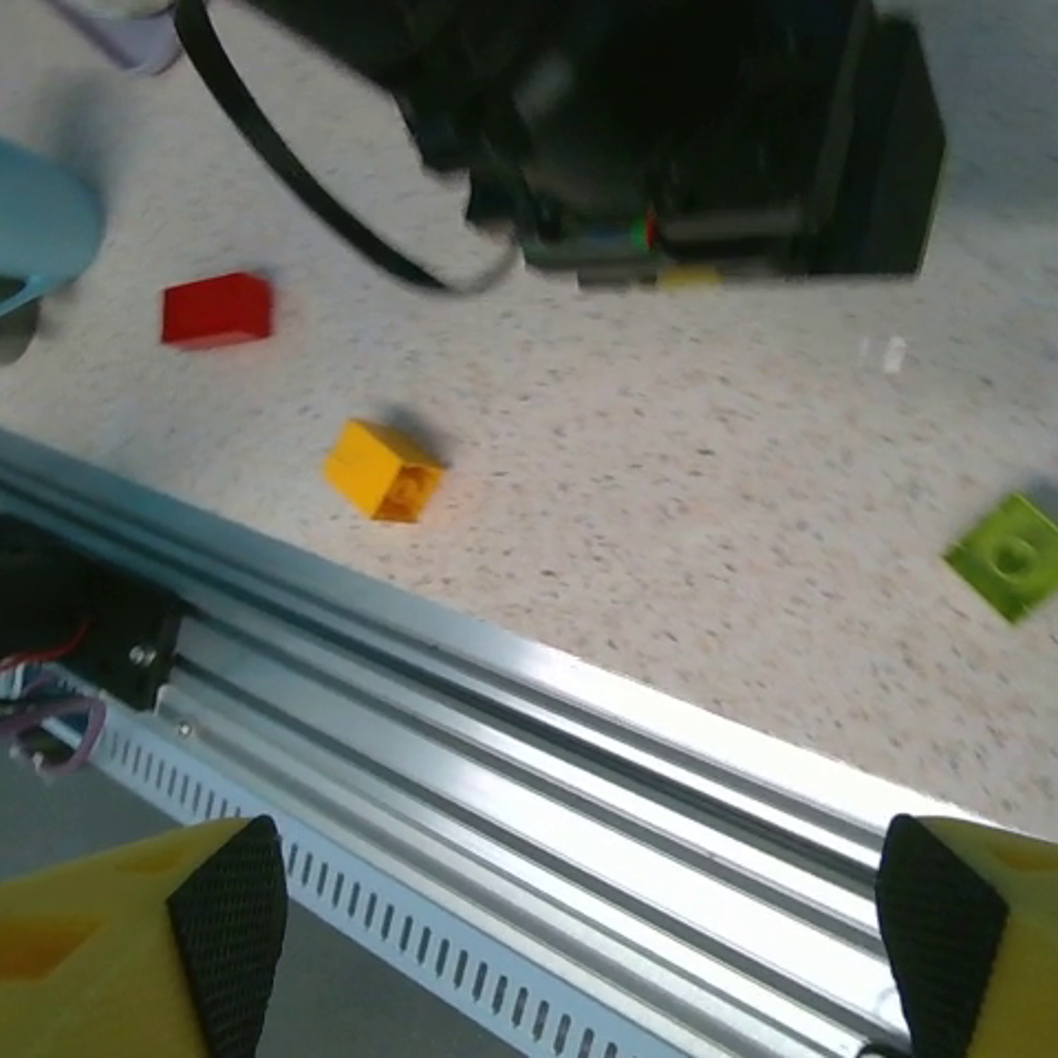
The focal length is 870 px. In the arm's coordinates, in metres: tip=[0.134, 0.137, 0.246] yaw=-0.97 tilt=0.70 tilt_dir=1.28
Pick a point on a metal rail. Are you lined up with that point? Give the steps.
Metal rail: at (605, 869)
Spot straight below the gripper: (899, 674)
Gap right in the picture ≈ -0.119 m
Gap up in the picture ≈ -0.085 m
Picture right, in the arm's axes = (cos(yaw), sin(yaw)) = (cos(-0.97), sin(-0.97)) = (0.565, -0.825)
Picture up, in the arm's axes = (-sin(yaw), cos(yaw)) = (0.825, 0.565)
Move = gap right × picture right + gap up × picture up = -0.119 × (0.565, -0.825) + (-0.085) × (0.825, 0.565) = (-0.137, 0.050) m
New position = tip + move = (0.134, 0.137) + (-0.137, 0.050) = (-0.003, 0.187) m
Length of the move = √((-0.137)² + 0.050²) = 0.146 m
Lined up (within 0.02 m)? 0.146 ≥ 0.02, so no
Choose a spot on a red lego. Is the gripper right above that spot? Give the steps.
Red lego: at (208, 314)
Spot straight below the gripper: (899, 674)
Gap right in the picture ≈ -0.334 m
Gap up in the picture ≈ 0.180 m
Picture right, in the arm's axes = (cos(yaw), sin(yaw)) = (cos(-0.97), sin(-0.97)) = (0.565, -0.825)
Picture up, in the arm's axes = (-sin(yaw), cos(yaw)) = (0.825, 0.565)
Move = gap right × picture right + gap up × picture up = -0.334 × (0.565, -0.825) + 0.180 × (0.825, 0.565) = (-0.040, 0.377) m
New position = tip + move = (0.134, 0.137) + (-0.040, 0.377) = (0.094, 0.514) m
Length of the move = √((-0.040)² + 0.377²) = 0.379 m
Lined up (within 0.02 m)? 0.379 ≥ 0.02, so no
